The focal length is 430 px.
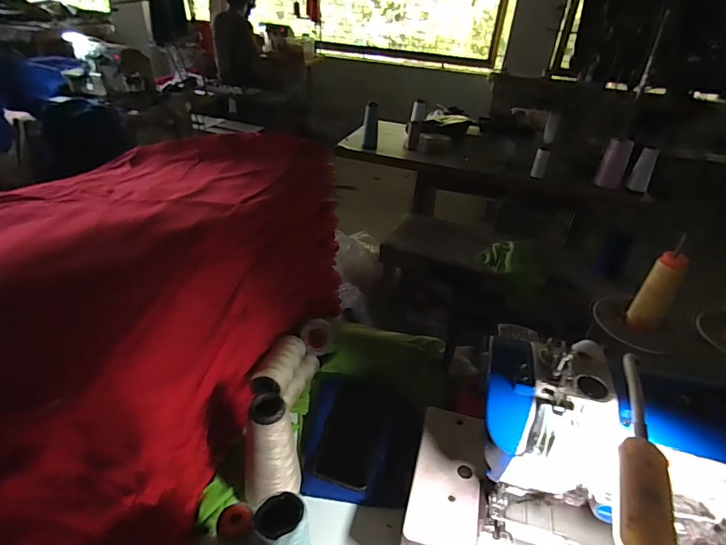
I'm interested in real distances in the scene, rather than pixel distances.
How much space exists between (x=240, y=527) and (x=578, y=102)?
1.75m

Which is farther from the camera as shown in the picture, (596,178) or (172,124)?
(172,124)

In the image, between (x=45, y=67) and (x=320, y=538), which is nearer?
(x=320, y=538)

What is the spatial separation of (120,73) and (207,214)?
208.0 centimetres

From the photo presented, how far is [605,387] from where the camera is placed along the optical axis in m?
0.36

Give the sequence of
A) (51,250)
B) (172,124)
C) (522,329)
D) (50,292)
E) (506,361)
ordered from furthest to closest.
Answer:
1. (172,124)
2. (522,329)
3. (51,250)
4. (50,292)
5. (506,361)

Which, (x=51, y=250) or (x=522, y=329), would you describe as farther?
(x=522, y=329)

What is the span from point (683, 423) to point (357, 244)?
5.788ft

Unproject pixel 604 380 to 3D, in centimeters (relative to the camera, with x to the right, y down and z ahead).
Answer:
(21.0, 9.4, 37.8)

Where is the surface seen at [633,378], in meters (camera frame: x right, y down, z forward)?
(0.218, 0.086, 0.350)

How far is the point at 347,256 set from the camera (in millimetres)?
2066

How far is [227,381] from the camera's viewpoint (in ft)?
1.93

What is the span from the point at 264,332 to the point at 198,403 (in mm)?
182

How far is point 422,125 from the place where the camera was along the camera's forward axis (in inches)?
71.99

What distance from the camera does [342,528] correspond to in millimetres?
555

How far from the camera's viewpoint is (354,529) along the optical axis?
1.828 feet

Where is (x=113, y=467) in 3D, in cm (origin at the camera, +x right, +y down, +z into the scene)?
(-24.3, 19.0, 42.3)

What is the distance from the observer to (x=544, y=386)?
35.6cm

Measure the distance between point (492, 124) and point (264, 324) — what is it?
4.705ft

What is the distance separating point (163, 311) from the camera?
459 millimetres

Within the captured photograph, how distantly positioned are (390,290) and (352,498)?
1.56 meters

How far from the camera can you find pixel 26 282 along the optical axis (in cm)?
44.4

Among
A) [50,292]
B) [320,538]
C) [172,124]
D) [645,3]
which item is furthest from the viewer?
[172,124]
